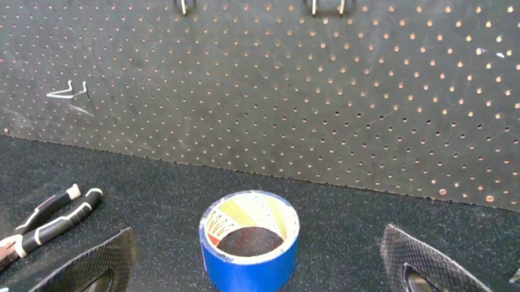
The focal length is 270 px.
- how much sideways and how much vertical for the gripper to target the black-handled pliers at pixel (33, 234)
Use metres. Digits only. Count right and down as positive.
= (-0.244, 0.141)
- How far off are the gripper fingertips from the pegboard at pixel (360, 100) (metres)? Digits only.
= 0.259
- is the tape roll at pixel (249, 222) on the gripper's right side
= Nope.
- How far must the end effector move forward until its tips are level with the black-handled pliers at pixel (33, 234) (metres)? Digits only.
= 0.128
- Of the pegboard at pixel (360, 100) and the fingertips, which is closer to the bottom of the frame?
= The fingertips.
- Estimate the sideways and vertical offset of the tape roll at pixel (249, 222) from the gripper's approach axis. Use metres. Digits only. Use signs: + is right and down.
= (-0.013, 0.140)
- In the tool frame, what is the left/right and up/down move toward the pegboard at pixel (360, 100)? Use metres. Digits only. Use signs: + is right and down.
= (0.115, 0.024)
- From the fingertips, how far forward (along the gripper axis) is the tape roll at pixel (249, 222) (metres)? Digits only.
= 0.149
